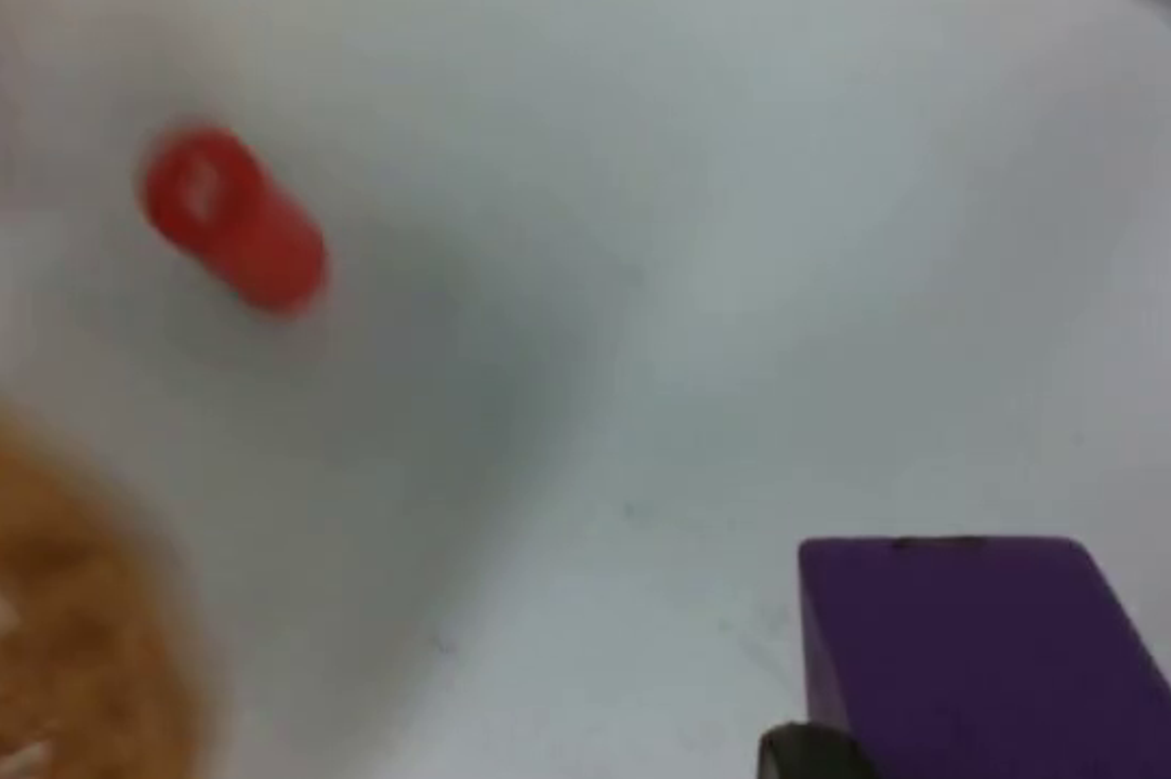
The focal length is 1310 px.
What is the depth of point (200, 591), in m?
0.387
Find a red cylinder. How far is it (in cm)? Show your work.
Pixel: (237, 221)
Edges: (200, 258), (273, 185)
Size in pixels = sqrt((273 - 200)^2 + (258 - 185)^2) = 103 px
True size ≈ 2.7 cm
Distance from the camera = focal length * true size / size in pixels = 1310 * 2.7 / 103 = 34.3 cm
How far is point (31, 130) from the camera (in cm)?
42.0
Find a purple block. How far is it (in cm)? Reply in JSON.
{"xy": [992, 693], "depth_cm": 13.8}
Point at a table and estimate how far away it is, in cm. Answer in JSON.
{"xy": [689, 236], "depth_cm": 39.8}
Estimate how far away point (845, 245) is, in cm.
39.4
